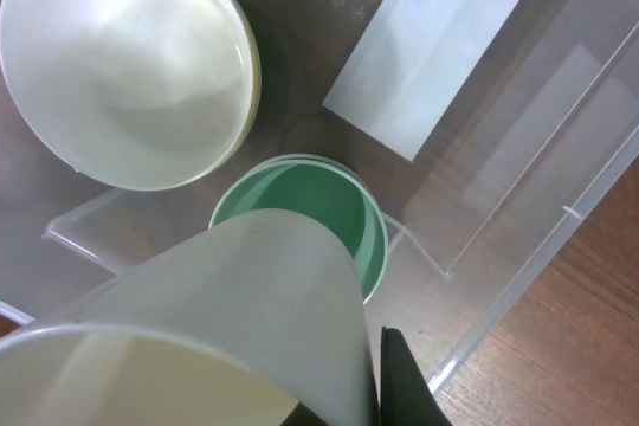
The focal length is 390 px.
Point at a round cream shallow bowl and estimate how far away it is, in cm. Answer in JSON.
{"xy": [133, 71], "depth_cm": 22.3}
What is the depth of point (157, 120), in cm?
23.2
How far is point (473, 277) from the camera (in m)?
0.292
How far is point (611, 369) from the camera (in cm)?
31.2
